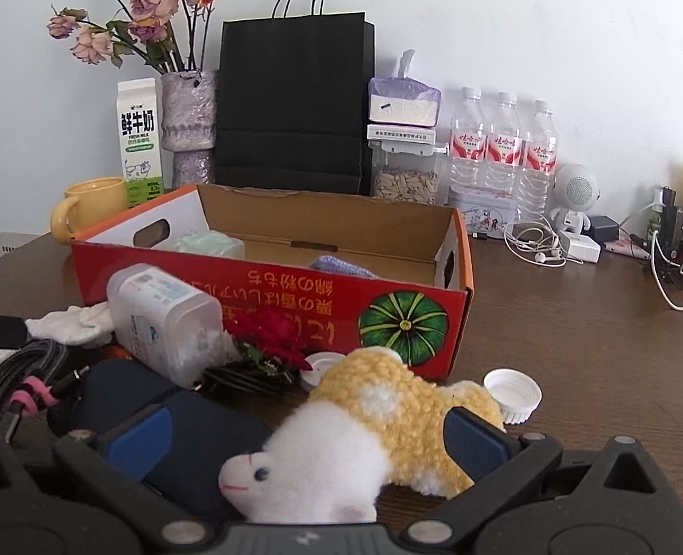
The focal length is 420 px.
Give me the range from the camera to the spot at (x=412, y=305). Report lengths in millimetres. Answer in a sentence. Measured from the camera, the spot at (x=412, y=305) is 262 mm away.
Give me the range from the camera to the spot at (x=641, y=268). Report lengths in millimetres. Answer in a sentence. Measured from the camera, the spot at (x=641, y=268) is 563 mm away.
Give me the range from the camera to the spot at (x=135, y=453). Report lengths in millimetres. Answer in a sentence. Measured from the camera, the spot at (x=135, y=453) is 92 mm away.
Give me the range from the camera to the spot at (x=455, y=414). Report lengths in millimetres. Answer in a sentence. Measured from the camera, the spot at (x=455, y=414) is 120 mm away.
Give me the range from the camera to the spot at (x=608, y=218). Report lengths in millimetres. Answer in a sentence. Measured from the camera, the spot at (x=608, y=218) is 648 mm away.
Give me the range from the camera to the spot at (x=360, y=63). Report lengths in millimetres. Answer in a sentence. Measured from the camera, the spot at (x=360, y=63) is 567 mm away.
